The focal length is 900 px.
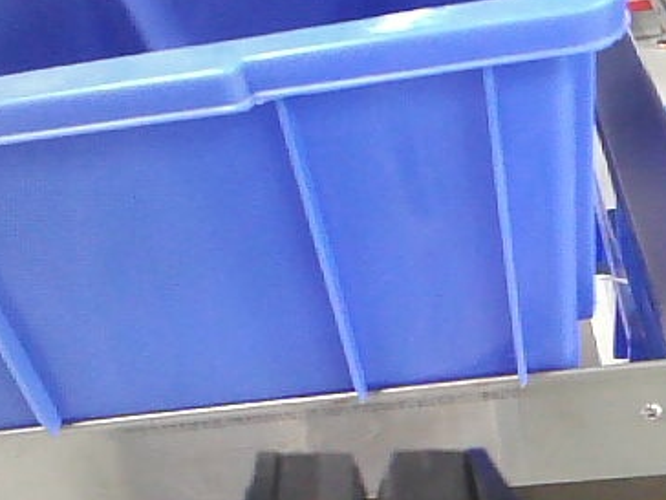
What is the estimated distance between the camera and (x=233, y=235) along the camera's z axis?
12.84 inches

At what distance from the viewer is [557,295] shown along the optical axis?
33.4 centimetres

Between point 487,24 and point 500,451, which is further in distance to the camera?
point 500,451

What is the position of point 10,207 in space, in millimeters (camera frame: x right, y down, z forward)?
(-111, -14, 320)

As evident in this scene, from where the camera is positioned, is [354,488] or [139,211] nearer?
[354,488]

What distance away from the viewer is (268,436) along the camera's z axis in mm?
384

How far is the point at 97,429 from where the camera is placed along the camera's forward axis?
38.9 cm

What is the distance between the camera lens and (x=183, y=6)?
0.719 m

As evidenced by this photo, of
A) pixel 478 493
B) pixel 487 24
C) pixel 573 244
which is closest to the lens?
pixel 478 493

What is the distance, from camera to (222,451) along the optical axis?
0.389 m

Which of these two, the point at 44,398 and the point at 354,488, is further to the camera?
the point at 44,398

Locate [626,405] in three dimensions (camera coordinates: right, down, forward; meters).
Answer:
(0.118, 0.062, 0.357)

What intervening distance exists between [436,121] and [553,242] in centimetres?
6.8

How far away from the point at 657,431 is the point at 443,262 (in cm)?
11.8

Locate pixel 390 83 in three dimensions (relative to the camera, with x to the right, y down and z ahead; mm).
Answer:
(18, -51, 280)

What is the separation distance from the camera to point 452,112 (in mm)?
288

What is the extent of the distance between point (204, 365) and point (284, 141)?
11.5 centimetres

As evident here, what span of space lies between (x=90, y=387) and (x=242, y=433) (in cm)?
6.5

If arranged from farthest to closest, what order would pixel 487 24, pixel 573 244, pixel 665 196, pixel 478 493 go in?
pixel 665 196 > pixel 573 244 > pixel 487 24 > pixel 478 493

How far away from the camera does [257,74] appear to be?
275 mm

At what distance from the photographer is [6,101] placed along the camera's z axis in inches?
11.31

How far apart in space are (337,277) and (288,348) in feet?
0.149

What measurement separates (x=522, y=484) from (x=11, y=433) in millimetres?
220
